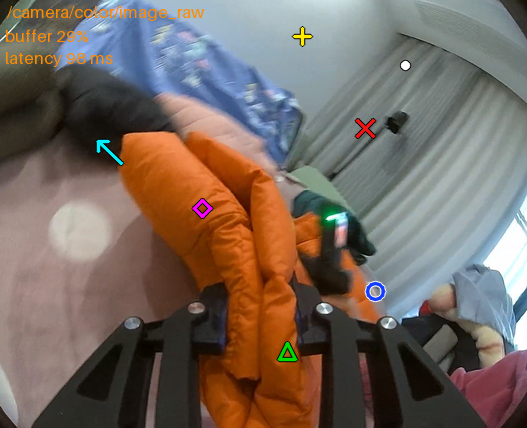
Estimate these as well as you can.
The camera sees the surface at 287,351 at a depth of seven centimetres.
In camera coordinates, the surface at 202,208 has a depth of eleven centimetres.
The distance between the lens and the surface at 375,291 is sixty-four centimetres.
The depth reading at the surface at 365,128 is one hundred thirty-nine centimetres.
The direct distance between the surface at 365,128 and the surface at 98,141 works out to one hundred sixty-five centimetres.
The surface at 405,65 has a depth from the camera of one hundred seventeen centimetres.
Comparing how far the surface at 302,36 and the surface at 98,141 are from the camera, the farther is the surface at 302,36.
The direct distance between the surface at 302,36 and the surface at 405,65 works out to ninety-four centimetres.
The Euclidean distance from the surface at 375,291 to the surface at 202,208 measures seventy-three centimetres.
